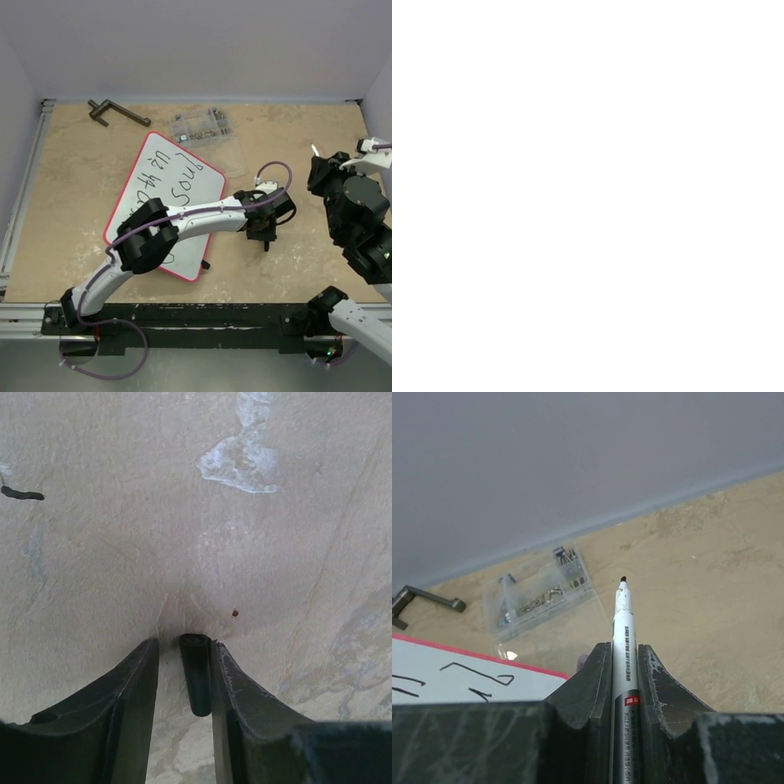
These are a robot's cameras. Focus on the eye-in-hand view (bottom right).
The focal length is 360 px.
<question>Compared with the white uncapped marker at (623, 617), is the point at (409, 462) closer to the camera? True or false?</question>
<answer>False</answer>
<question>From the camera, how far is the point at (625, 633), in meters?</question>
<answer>0.141 meters</answer>
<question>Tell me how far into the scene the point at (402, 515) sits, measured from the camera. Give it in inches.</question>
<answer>28.7 inches</answer>
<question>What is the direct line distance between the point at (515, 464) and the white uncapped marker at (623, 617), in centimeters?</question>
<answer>56.3 centimeters</answer>
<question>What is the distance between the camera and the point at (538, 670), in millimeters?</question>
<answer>511 millimeters</answer>
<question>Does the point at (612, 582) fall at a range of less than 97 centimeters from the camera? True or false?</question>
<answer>True</answer>
